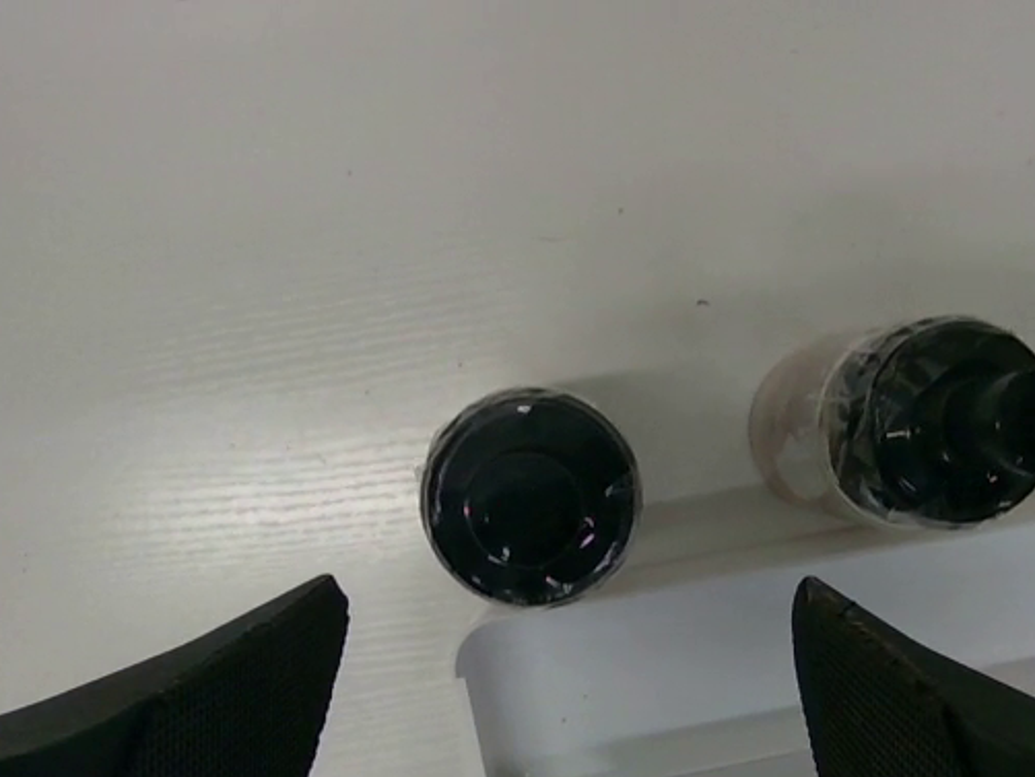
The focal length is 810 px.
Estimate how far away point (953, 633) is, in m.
0.327
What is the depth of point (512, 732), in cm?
32.2
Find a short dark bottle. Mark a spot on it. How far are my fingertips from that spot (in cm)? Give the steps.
Where the fingertips would meet: at (562, 589), depth ≈ 14.9 cm
Short dark bottle: at (528, 481), depth ≈ 18.2 cm
Ahead = object depth - fingertip depth = 18.2 - 14.9 = 3.3 cm
Right of the fingertips ≈ -0.9 cm
Down from the fingertips ≈ -2.0 cm
Distance = √(ahead² + right² + down²) = √(3.3² + (-0.9)² + (-2.0)²) = 4.0 cm
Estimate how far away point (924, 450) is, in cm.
20.6
